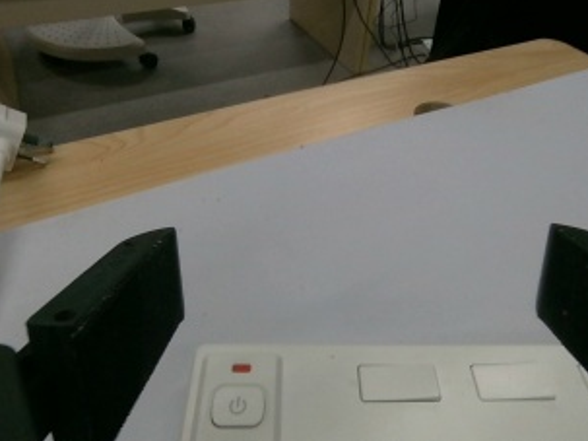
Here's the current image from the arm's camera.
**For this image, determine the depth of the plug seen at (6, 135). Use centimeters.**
Approx. 27 cm

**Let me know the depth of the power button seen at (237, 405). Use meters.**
Approx. 0.14 m

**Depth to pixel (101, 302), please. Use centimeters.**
Approx. 7 cm

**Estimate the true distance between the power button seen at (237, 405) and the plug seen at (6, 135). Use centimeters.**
Approx. 24 cm

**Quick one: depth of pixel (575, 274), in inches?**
Approx. 3 in

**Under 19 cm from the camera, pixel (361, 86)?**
No

